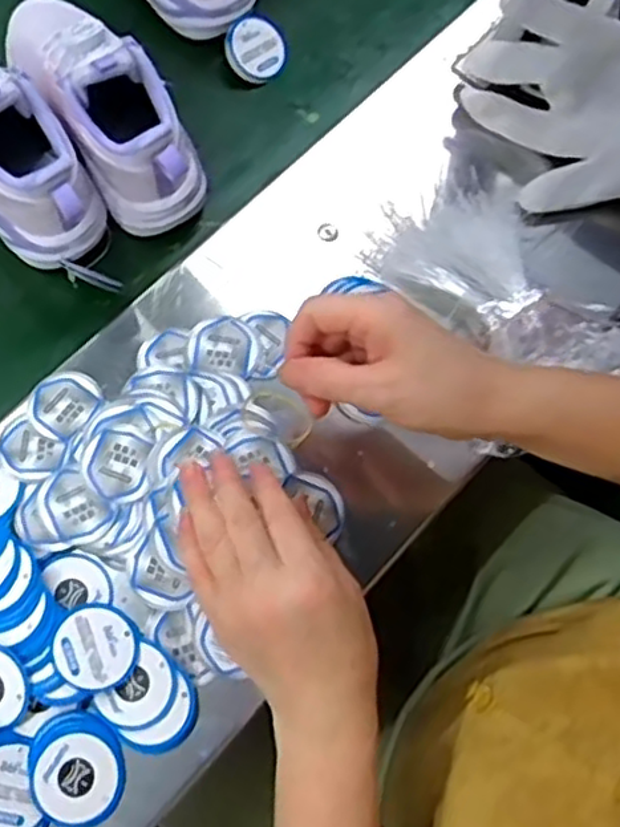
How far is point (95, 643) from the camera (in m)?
0.444
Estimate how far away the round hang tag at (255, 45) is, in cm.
61.3
